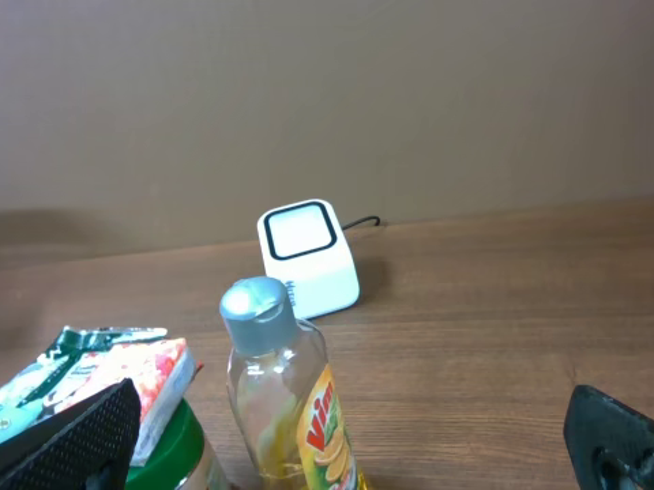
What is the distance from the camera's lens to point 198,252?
0.706m

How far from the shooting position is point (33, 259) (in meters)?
0.822

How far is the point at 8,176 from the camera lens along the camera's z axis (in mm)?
740

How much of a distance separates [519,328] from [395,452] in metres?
0.161

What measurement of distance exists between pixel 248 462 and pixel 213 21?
0.492 meters

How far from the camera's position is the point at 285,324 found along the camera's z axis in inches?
7.66

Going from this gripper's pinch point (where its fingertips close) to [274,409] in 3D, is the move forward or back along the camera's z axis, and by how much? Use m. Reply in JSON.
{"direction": "forward", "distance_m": 0.096}

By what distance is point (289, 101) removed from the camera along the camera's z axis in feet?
1.886

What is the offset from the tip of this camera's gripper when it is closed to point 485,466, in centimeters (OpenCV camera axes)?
(9.6, 10.6, 17.9)

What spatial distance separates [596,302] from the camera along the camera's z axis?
385 mm

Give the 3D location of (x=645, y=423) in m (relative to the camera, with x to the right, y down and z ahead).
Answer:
(0.053, 0.030, 0.070)

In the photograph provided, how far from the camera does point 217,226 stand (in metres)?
0.701

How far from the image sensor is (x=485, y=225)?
1.859 ft

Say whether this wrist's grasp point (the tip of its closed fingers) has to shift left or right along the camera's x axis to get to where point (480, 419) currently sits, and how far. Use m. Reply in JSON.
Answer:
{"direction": "right", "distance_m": 0.103}

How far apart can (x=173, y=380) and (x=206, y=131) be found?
17.37 inches

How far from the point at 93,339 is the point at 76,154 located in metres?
0.327

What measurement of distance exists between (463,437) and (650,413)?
4.83 inches

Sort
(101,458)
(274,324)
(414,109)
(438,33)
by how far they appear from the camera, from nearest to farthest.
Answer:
(101,458) → (274,324) → (438,33) → (414,109)

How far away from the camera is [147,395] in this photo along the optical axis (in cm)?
24.1

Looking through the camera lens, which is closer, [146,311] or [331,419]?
[331,419]

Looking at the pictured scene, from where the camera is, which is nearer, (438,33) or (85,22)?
(438,33)

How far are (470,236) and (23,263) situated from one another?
2.572 feet

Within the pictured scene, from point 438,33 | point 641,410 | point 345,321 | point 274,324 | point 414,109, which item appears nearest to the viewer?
point 274,324

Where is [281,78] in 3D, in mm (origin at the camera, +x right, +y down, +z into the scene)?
(-57, -212, 563)

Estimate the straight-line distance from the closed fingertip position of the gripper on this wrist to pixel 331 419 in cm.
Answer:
12.3

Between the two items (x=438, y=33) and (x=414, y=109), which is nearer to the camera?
(x=438, y=33)

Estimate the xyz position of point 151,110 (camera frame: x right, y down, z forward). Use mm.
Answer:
(-242, -187, 626)
